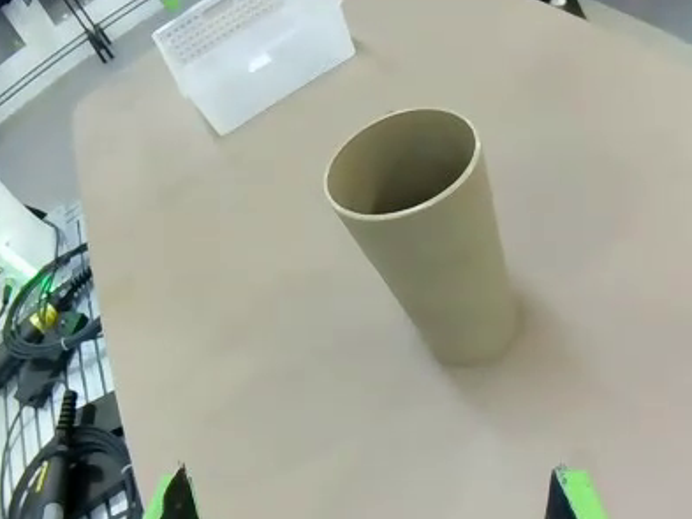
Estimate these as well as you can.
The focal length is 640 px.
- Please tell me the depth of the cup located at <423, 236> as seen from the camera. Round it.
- About 12 inches
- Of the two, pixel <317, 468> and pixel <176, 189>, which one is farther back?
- Pixel <176, 189>
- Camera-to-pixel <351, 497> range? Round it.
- About 15 inches
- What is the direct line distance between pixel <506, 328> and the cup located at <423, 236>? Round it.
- About 5 inches
